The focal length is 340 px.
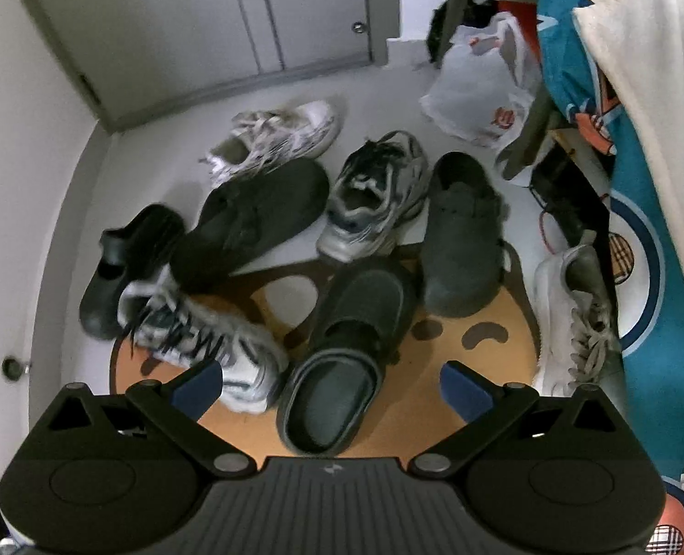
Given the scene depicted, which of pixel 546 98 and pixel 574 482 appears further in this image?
pixel 546 98

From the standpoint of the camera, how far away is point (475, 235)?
414 mm

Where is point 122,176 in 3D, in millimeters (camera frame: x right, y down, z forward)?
(-509, -237, 641)

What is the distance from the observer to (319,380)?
34.9 cm

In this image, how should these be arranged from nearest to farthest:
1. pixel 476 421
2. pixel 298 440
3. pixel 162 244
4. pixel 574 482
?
pixel 574 482, pixel 476 421, pixel 298 440, pixel 162 244

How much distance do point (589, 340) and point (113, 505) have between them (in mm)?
426

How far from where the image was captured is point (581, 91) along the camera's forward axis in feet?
0.759

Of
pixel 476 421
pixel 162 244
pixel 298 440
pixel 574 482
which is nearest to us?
pixel 574 482

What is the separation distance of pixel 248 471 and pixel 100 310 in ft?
1.647

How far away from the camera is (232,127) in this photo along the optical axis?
0.510 m

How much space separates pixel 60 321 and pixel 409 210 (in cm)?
66.6

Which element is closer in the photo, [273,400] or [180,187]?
[273,400]

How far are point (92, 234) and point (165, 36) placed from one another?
18.50 inches

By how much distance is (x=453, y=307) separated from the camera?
1.338ft

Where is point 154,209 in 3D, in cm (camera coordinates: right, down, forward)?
(-31.2, -11.5, 49.4)

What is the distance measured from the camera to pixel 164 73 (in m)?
0.620

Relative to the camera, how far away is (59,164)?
523 mm

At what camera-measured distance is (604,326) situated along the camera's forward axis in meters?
0.306

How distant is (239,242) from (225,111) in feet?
1.403

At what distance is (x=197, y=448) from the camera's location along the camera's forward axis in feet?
0.188

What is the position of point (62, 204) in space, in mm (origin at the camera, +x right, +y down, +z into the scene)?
(-590, -158, 524)

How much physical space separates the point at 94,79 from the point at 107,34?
13.3 cm

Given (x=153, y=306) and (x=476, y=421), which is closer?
(x=476, y=421)
